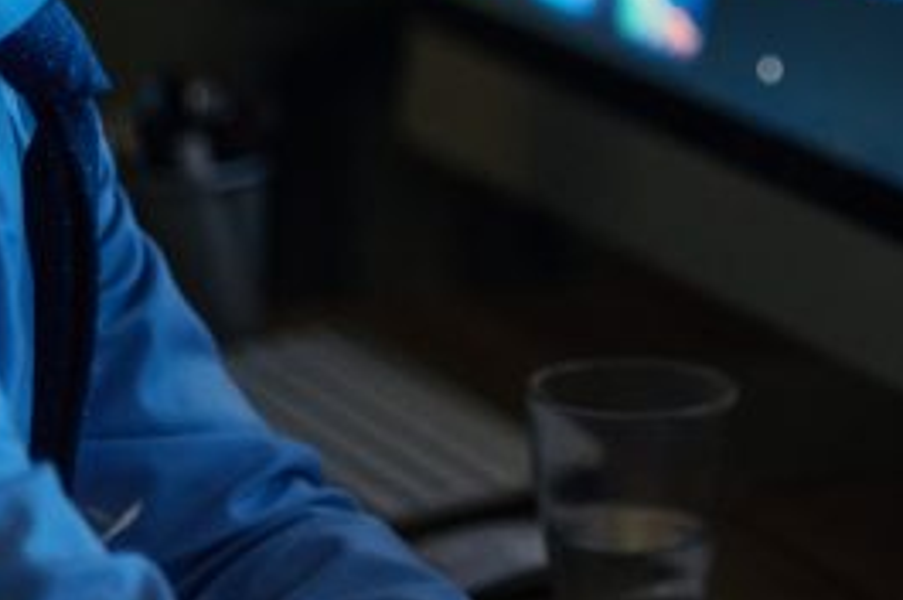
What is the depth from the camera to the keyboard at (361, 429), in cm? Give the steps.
Opposite edges: (238, 347), (513, 511)
Actual span across the line of sight ≈ 17.3 cm
Span in pixels = √((513 − 238)² + (511 − 347)²) = 320 px
Focal length ≈ 3130 px
Distance = focal length × actual span ÷ span in pixels = 3130 × 17.3 ÷ 320 = 169.2 cm
